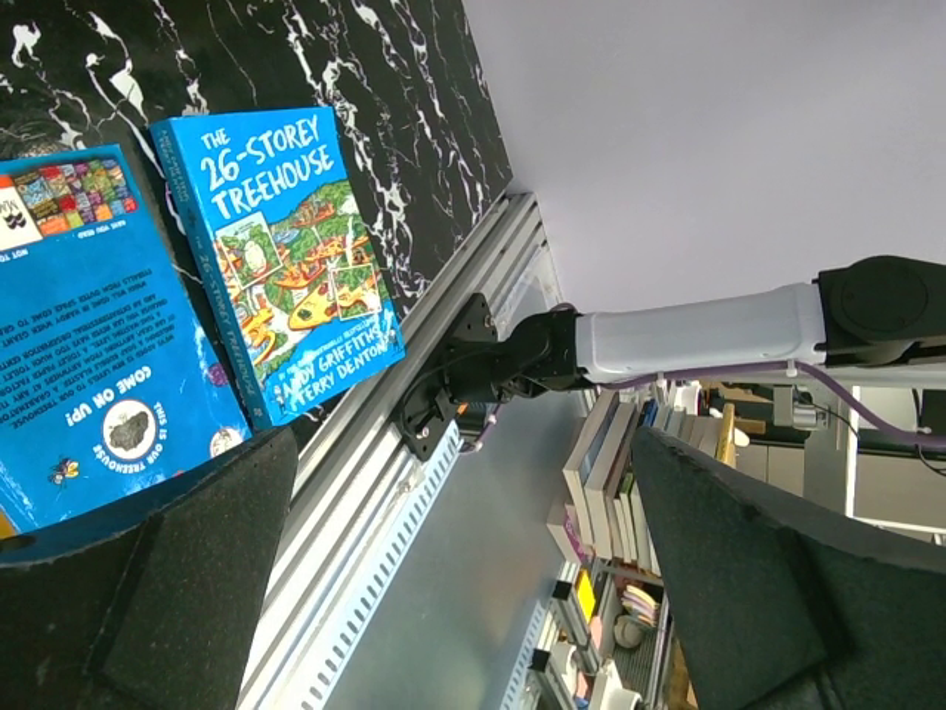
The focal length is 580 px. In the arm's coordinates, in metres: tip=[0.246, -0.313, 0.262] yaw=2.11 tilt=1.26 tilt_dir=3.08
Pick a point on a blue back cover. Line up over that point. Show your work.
Blue back cover: at (116, 395)
Going straight down, the gripper lands at: (60, 407)
Offset right in the picture ≈ 0.027 m
Offset up in the picture ≈ 0.004 m
Picture right, in the arm's axes = (cos(yaw), sin(yaw)) = (cos(2.11), sin(2.11)) = (-0.513, 0.858)
Picture up, in the arm's axes = (-sin(yaw), cos(yaw)) = (-0.858, -0.513)
Move = offset right × picture right + offset up × picture up = 0.027 × (-0.513, 0.858) + 0.004 × (-0.858, -0.513) = (-0.017, 0.021) m
New position = tip + move = (0.246, -0.313) + (-0.017, 0.021) = (0.229, -0.292) m
Distance to move = √((-0.017)² + 0.021²) = 0.027 m
Lined up before the move (within 0.02 m)? 0.027 ≥ 0.02, so no
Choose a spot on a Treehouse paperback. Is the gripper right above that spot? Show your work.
Treehouse paperback: at (277, 232)
Going straight down, the gripper lands at: (60, 407)
Offset right in the picture ≈ 0.136 m
Offset up in the picture ≈ 0.110 m
Picture right, in the arm's axes = (cos(yaw), sin(yaw)) = (cos(2.11), sin(2.11)) = (-0.513, 0.858)
Picture up, in the arm's axes = (-sin(yaw), cos(yaw)) = (-0.858, -0.513)
Move = offset right × picture right + offset up × picture up = 0.136 × (-0.513, 0.858) + 0.110 × (-0.858, -0.513) = (-0.164, 0.060) m
New position = tip + move = (0.246, -0.313) + (-0.164, 0.060) = (0.082, -0.253) m
Distance to move = √((-0.164)² + 0.060²) = 0.175 m
Lined up (within 0.02 m)? 0.175 ≥ 0.02, so no
